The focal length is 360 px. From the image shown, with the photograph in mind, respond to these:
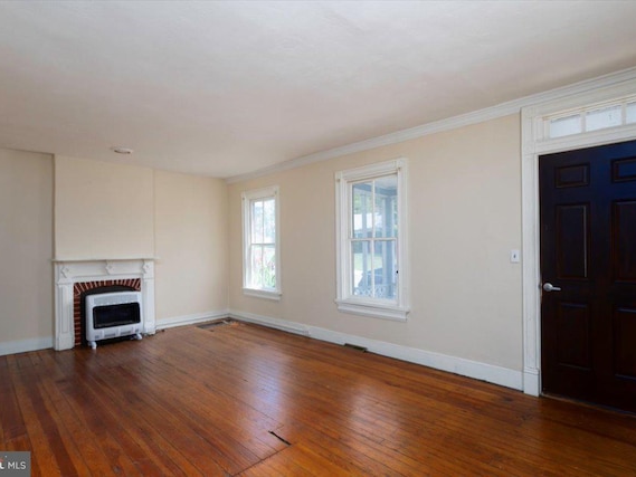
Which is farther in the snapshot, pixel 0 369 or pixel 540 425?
pixel 0 369

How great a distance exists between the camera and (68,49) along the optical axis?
221 centimetres

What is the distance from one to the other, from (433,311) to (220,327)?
3474mm

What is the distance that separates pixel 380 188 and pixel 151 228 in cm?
365

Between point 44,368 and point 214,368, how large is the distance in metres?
1.90

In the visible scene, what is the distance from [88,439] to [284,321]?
3263 mm

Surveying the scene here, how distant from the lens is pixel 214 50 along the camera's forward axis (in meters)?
2.28

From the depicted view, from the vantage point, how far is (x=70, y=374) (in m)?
3.69

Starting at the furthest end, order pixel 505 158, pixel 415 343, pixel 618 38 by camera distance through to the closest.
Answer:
pixel 415 343
pixel 505 158
pixel 618 38

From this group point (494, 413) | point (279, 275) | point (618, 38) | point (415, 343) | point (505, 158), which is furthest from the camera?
point (279, 275)

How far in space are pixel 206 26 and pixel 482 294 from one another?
3.19m

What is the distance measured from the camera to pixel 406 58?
2.46 metres

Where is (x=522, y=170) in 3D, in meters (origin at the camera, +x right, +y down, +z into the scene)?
(1.82, -0.61, 3.22)

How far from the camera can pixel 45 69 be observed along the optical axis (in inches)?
96.6

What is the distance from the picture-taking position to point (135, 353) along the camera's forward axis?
4.43m

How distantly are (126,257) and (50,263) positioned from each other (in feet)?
3.01

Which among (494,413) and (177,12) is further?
(494,413)

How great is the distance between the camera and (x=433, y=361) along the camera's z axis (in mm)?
3809

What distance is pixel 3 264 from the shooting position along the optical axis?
4.39m

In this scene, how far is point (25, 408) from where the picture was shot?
2.91 metres

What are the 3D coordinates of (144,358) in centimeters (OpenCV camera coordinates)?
(-208, 144, 425)

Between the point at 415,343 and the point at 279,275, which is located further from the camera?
the point at 279,275

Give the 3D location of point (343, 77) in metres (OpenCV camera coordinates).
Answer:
(0.19, -1.22, 2.71)
